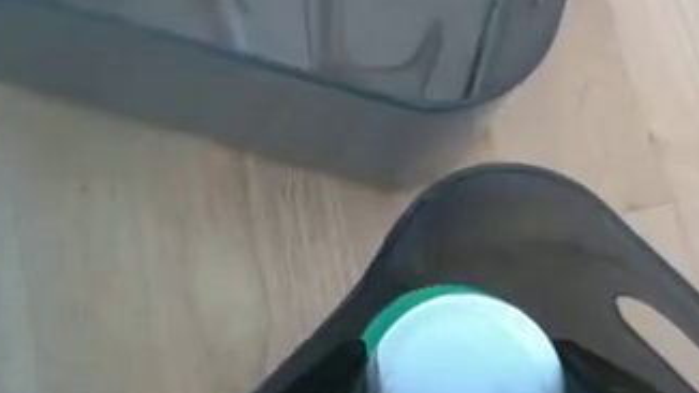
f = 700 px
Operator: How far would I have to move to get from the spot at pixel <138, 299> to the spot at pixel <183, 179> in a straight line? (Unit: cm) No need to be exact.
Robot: 4 cm
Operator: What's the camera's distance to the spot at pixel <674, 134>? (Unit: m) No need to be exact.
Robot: 0.21 m
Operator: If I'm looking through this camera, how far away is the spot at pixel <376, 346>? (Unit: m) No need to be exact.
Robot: 0.10 m
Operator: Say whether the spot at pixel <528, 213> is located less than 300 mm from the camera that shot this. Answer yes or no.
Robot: yes
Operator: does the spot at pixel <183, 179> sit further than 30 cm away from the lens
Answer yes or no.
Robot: no
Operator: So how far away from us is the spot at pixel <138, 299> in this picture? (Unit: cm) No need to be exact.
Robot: 20 cm
